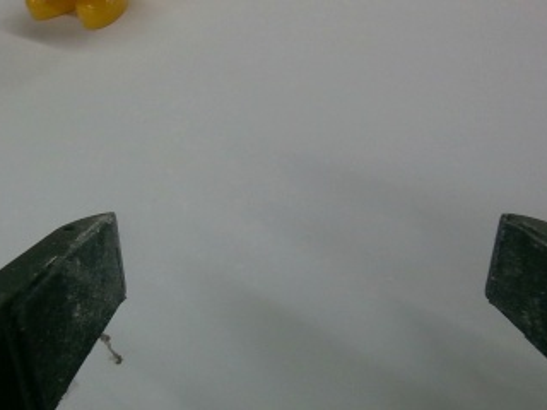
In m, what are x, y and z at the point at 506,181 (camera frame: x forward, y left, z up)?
(0.141, -0.089, 0.009)

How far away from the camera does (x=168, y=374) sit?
11.6cm

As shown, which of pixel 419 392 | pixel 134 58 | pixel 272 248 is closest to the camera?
pixel 419 392

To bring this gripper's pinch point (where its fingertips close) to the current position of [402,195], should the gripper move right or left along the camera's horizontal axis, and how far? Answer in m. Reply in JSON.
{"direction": "right", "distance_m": 0.041}

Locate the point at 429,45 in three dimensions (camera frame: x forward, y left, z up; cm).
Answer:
(20.2, -8.5, 8.7)

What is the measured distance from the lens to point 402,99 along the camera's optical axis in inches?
6.99

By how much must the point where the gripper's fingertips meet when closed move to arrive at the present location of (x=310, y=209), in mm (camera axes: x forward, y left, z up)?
(34, -5, 5)

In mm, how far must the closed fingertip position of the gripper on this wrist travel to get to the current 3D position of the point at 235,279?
37

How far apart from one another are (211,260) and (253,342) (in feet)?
0.115

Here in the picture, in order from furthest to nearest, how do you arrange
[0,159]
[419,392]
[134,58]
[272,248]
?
[134,58] → [0,159] → [272,248] → [419,392]

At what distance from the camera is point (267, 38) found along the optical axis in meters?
0.229

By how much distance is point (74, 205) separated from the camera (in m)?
0.167

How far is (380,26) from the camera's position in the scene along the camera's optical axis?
0.219 metres

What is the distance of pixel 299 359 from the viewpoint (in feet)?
0.372

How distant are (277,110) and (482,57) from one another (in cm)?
10.9

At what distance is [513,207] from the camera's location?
13.4cm

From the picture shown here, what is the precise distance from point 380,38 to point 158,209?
156 mm

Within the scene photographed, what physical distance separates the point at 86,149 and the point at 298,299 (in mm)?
137

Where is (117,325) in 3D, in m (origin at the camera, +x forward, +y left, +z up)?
(0.128, 0.054, -0.042)

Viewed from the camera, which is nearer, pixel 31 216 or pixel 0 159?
pixel 31 216

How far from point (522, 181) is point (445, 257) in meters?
0.047

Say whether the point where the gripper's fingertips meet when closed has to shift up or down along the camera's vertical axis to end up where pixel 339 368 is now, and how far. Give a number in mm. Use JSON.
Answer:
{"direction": "down", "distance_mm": 42}

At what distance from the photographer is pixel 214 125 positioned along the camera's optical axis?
0.609ft

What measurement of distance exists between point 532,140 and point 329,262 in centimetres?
10.1

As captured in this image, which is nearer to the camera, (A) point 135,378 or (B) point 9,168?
(A) point 135,378

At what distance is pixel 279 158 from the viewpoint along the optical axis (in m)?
0.166

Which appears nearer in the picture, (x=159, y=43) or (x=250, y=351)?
(x=250, y=351)
